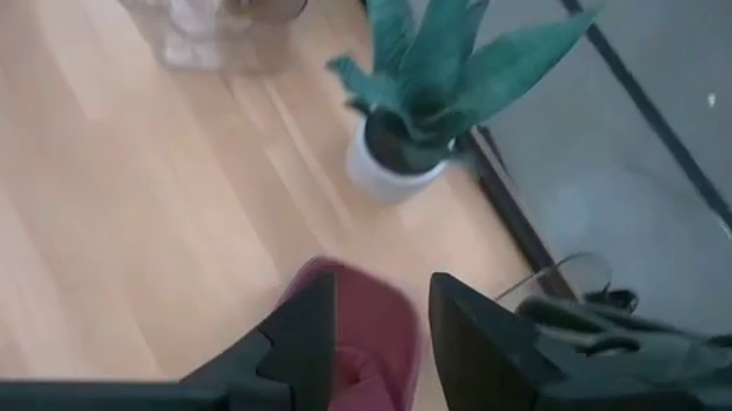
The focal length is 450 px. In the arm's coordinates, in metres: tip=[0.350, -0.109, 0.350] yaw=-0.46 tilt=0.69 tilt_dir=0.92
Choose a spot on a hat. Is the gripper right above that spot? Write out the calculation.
Hat: pixel (365, 344)
Spot straight below the gripper: (298, 354)
Offset right in the image ≈ 0.064 m
Offset up in the image ≈ 0.009 m
Image right, in the arm's axes = (cos(yaw), sin(yaw)) = (cos(-0.46), sin(-0.46)) = (0.896, -0.444)
Image up, in the arm's axes = (-sin(yaw), cos(yaw)) = (0.444, 0.896)
Move = offset right · image right + offset up · image up = 0.064 · (0.896, -0.444) + 0.009 · (0.444, 0.896) = (0.061, -0.020) m
Goal = tip + move = (0.350, -0.109) + (0.061, -0.020) = (0.411, -0.129) m
Length of the move = √(0.061² + (-0.020)²) = 0.064 m
Lined up (within 0.02 m)? 0.064 ≥ 0.02, so no
